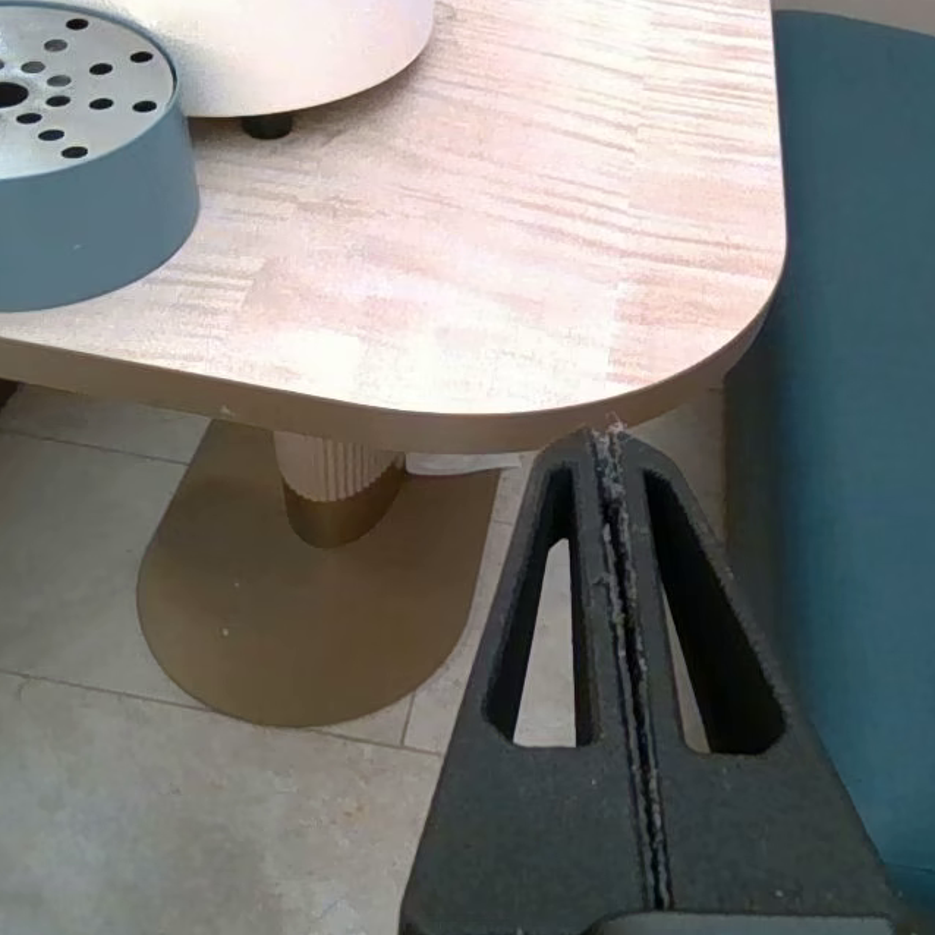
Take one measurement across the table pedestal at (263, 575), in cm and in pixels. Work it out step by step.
Actual size ≈ 39.5 cm
Opposite edges: (146, 553), (467, 615)
Apparent size = √((467 - 146)² + (615 - 553)²) = 327 px
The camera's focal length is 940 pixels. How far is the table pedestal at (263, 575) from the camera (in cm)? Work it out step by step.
Distance = focal length × actual size / apparent size = 940 × 39.5 / 327 = 113.5 cm
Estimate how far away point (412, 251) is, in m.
0.356
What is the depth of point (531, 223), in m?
0.372
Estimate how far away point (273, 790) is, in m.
0.973
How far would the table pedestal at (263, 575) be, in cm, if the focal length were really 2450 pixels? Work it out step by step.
Distance = focal length × actual size / apparent size = 2450 × 39.5 / 327 = 295.9 cm
